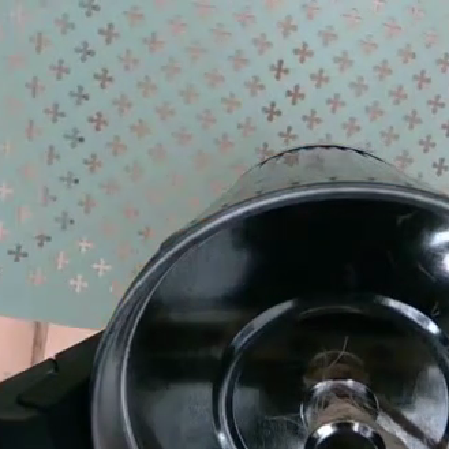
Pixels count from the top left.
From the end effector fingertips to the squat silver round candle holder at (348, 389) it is 0.039 meters.
